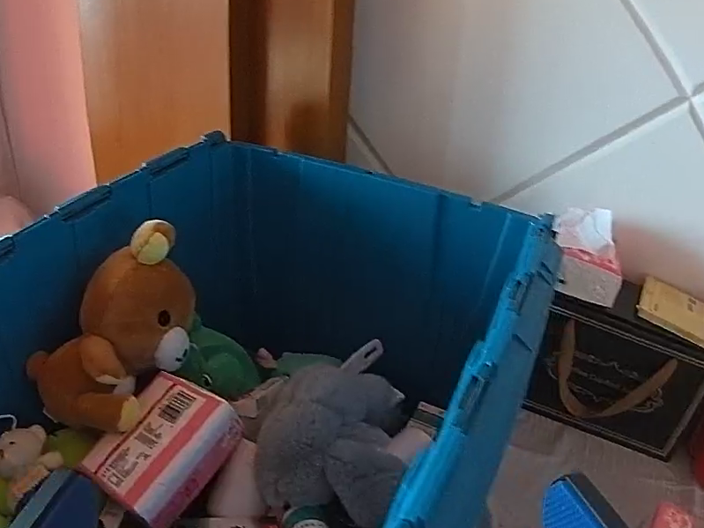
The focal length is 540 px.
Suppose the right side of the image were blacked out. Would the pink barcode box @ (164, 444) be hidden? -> no
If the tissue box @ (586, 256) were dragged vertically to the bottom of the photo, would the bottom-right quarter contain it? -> yes
